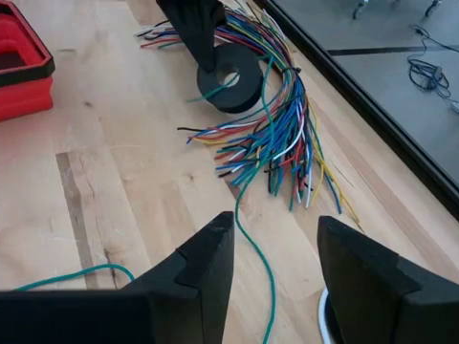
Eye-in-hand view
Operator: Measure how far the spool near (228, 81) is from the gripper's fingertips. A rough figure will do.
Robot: 9 inches
